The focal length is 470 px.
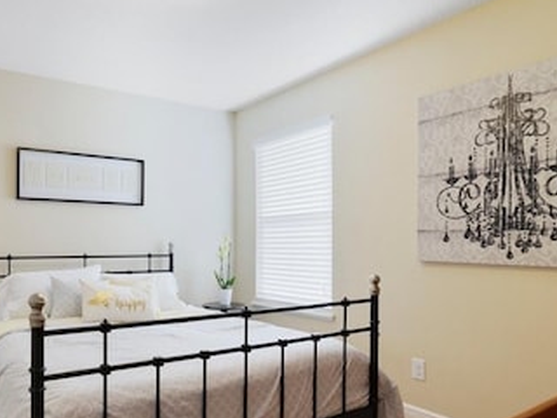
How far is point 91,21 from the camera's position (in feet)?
9.14

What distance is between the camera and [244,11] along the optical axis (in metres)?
2.81

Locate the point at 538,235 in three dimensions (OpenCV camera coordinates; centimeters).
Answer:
(127, 15, 261)

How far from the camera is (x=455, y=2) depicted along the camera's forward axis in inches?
115

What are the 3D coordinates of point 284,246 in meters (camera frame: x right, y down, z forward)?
(0.03, 0.34, 4.17)

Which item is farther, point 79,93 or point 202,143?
point 202,143

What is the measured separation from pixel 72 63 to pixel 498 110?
2746 millimetres

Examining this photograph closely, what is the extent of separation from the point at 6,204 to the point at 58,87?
1.02 m

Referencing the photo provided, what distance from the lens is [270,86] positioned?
4.08 m

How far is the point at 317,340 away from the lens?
2200mm

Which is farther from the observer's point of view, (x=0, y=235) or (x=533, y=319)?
(x=0, y=235)

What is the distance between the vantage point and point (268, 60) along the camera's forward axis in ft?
11.5

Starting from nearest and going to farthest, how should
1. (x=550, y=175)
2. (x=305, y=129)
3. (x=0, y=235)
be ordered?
(x=550, y=175) < (x=0, y=235) < (x=305, y=129)

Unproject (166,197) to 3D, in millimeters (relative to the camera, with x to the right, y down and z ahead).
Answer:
(-1040, -96, 4222)

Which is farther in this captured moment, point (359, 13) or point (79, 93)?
point (79, 93)

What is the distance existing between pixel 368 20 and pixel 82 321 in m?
2.49

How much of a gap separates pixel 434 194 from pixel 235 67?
1.67 m

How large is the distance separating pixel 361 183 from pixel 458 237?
823 mm

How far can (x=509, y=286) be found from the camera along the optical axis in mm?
2707

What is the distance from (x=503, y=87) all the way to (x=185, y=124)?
262 cm

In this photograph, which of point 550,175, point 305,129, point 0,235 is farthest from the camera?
point 305,129

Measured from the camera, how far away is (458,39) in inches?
120

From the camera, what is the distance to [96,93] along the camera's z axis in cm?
385
